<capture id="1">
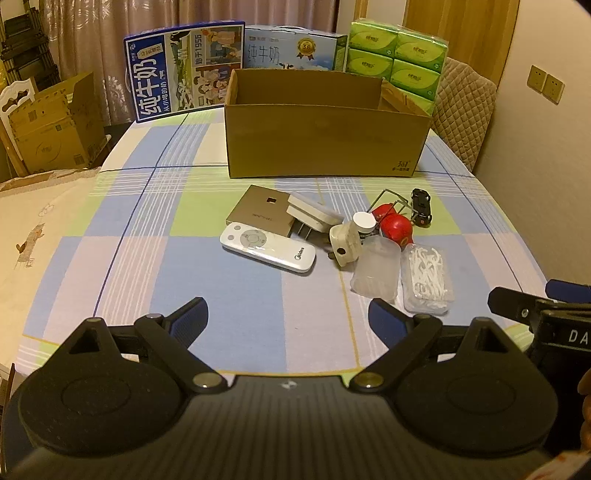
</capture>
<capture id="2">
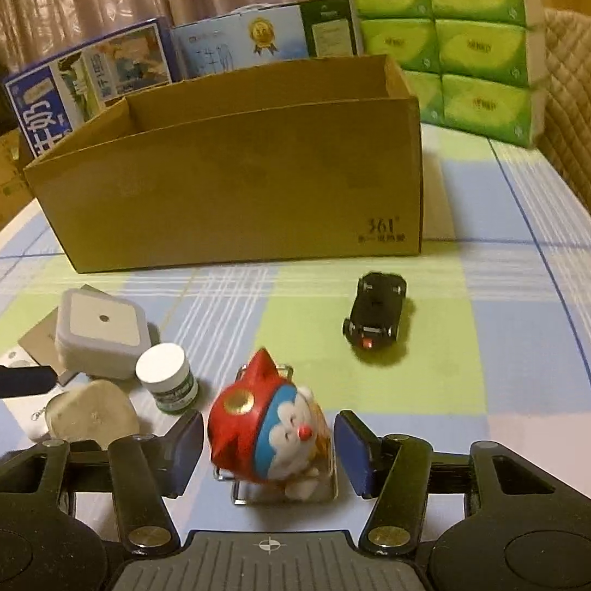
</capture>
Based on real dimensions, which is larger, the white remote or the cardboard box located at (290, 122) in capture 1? cardboard box
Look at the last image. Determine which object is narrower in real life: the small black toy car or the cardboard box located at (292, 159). small black toy car
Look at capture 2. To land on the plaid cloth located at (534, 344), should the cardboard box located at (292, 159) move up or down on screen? down
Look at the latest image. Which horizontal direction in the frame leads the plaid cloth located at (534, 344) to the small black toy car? left
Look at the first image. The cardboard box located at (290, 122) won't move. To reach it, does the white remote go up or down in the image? up
